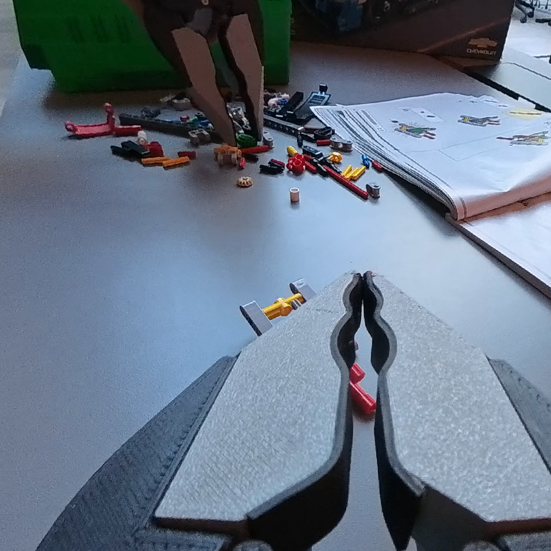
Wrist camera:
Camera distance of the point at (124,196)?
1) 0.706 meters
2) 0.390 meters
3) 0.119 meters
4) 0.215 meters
2
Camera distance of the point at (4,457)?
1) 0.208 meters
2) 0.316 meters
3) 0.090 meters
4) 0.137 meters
1
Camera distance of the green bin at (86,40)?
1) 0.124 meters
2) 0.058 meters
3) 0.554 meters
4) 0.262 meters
3
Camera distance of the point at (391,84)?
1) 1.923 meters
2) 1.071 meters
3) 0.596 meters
3
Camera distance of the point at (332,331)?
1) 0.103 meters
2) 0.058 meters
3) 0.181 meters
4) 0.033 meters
1
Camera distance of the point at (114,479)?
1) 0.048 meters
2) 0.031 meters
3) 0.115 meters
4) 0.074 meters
4
